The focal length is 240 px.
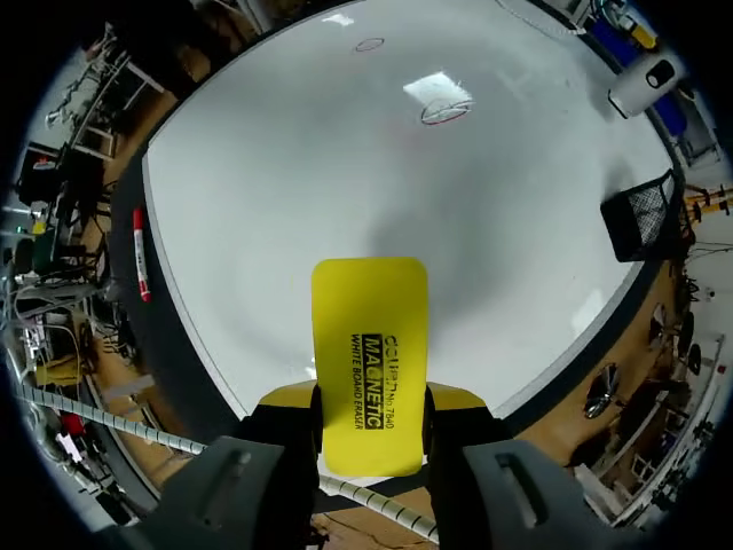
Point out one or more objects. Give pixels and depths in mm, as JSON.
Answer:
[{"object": "eraser", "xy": [369, 361], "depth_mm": 88}, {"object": "board", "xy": [344, 172], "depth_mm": 192}]

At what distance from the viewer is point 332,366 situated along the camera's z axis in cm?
8.8

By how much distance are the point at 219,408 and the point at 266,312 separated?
146mm

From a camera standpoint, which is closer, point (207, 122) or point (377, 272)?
point (377, 272)

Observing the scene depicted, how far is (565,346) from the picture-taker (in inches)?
6.88

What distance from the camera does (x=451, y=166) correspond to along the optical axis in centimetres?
18.4

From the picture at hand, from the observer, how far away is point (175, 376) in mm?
219

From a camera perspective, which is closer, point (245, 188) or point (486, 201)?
point (486, 201)

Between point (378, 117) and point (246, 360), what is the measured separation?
0.862 feet

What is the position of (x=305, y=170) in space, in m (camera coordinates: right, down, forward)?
(-0.061, -0.099, 0.196)

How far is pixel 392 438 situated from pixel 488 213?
0.18 m

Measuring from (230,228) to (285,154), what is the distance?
0.294ft

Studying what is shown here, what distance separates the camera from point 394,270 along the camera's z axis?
0.09 meters

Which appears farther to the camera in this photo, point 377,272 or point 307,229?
point 307,229

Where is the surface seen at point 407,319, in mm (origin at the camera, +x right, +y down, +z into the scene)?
(13, 14, 89)

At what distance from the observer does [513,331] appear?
18.0 cm

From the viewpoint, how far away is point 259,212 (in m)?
0.20

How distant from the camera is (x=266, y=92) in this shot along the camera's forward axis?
201 mm
